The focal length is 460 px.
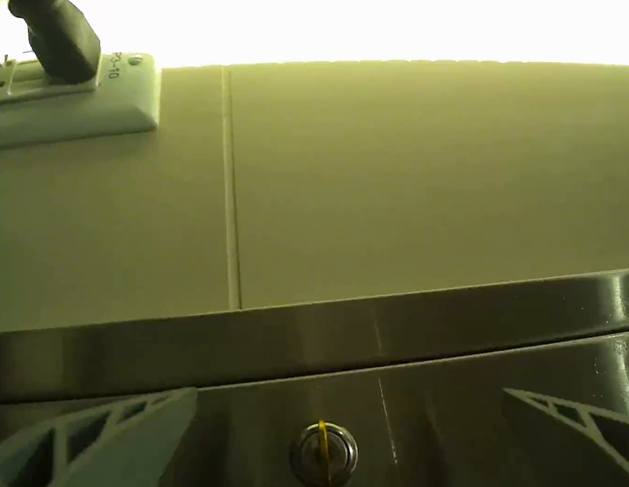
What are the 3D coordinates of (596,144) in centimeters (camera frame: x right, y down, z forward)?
(13.6, -5.0, 20.5)

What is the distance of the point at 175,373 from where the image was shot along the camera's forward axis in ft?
0.50

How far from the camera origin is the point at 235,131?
7.88 inches

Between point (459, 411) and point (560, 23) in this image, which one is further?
point (560, 23)

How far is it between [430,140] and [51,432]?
17.8 cm

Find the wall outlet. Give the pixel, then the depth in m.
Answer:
[35, 111], 0.196 m

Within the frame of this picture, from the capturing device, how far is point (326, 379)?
0.504 feet

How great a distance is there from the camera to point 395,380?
154 millimetres

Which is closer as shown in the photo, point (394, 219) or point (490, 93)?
point (394, 219)

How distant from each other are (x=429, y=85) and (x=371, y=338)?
5.07 inches

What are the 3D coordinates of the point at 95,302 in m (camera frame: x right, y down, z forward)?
(-0.082, 0.021, 0.167)

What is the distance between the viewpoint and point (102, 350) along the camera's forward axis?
0.16 m

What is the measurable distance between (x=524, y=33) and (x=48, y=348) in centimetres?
26.9

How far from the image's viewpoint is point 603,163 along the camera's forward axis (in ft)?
0.66

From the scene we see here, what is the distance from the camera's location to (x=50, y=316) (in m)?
0.16

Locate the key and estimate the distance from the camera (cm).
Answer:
[324, 452], 14.3 cm

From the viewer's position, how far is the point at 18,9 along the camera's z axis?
0.538 feet

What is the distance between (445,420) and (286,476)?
0.188 feet

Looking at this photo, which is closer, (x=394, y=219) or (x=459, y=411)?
(x=459, y=411)
